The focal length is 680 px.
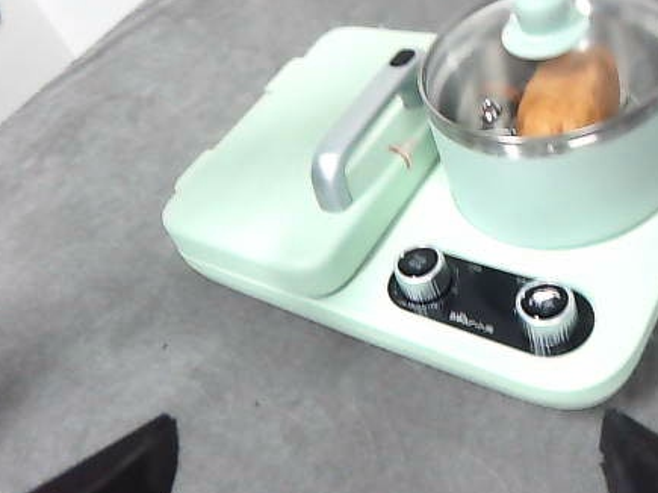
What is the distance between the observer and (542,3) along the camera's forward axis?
1.212 feet

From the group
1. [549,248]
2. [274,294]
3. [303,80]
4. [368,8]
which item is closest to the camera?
[549,248]

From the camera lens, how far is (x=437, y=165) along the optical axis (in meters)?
0.504

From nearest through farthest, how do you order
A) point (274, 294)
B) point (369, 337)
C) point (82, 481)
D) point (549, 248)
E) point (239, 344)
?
point (82, 481) < point (549, 248) < point (369, 337) < point (274, 294) < point (239, 344)

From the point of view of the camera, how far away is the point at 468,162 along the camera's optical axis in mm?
400

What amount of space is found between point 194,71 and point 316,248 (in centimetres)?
47.1

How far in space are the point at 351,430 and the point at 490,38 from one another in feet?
0.886

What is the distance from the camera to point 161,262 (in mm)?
628

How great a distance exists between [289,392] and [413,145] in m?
0.196

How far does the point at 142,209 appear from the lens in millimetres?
691

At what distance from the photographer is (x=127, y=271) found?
636 millimetres

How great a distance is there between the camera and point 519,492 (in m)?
0.381

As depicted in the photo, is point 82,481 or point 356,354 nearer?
point 82,481

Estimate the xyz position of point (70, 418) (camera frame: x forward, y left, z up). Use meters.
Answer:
(0.540, 0.197, -0.132)

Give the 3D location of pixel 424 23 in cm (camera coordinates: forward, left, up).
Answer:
(74.8, -10.4, 24.3)

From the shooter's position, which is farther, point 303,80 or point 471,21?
point 303,80

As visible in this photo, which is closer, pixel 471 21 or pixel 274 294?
pixel 471 21

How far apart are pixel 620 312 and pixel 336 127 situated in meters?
0.215

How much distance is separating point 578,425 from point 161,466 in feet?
1.108

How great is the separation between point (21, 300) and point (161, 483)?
1.964ft

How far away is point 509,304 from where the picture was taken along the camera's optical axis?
1.317 ft

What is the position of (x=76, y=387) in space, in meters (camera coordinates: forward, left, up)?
(0.560, 0.199, -0.113)

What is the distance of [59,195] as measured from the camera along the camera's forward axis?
75.6cm
